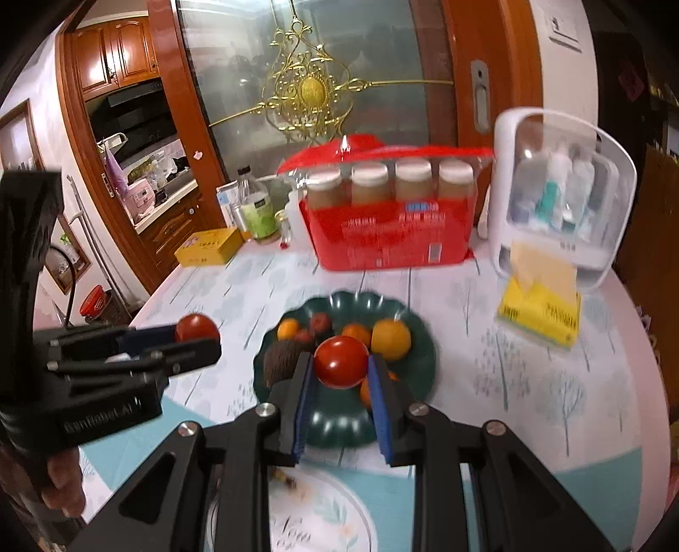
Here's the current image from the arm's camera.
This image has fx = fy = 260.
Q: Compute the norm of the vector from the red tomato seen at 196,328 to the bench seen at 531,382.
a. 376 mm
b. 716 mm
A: a.
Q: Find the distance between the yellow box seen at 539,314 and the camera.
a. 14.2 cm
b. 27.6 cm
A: b.
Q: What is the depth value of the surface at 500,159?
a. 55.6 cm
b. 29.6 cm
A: b.
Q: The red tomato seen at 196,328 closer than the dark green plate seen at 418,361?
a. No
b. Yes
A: b.
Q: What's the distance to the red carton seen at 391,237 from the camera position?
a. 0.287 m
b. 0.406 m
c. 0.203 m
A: b.
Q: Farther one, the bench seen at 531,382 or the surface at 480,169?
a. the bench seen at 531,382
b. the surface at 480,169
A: b.
